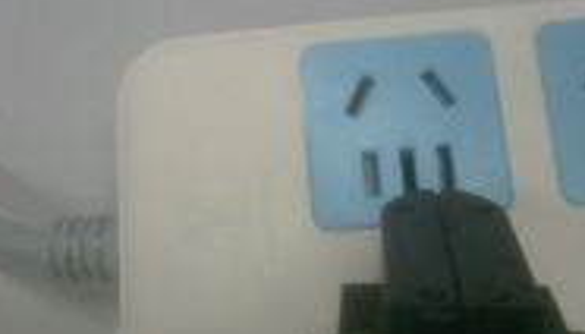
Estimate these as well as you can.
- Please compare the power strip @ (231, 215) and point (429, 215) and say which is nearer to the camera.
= point (429, 215)
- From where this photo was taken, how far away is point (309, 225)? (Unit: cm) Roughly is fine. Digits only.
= 12
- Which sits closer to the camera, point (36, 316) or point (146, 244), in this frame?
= point (146, 244)
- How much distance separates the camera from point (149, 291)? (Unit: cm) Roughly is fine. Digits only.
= 12
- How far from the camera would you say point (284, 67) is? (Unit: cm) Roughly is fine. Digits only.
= 12
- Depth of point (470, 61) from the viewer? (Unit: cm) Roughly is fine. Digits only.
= 12
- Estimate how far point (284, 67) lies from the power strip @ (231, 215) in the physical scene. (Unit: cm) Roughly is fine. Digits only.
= 3
